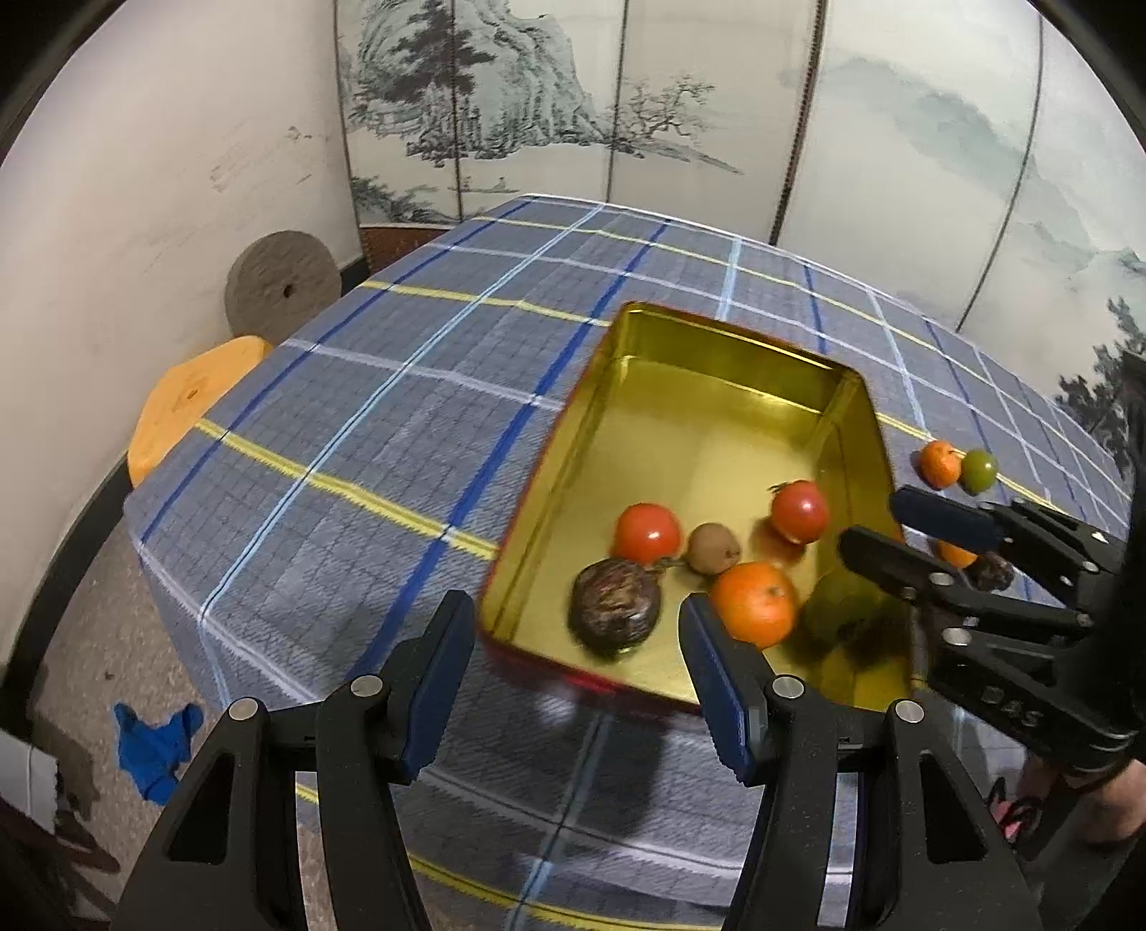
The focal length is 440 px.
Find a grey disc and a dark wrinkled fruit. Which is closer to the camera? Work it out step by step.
Grey disc: at (284, 276), depth ≈ 112.9 cm
Dark wrinkled fruit: at (614, 606), depth ≈ 16.9 cm
Depths: 16.9 < 112.9
Closer: dark wrinkled fruit
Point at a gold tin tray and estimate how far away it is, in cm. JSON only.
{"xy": [690, 415], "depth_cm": 27.8}
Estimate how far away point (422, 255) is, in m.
0.432
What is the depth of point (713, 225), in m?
0.864
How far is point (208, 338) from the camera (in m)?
1.004
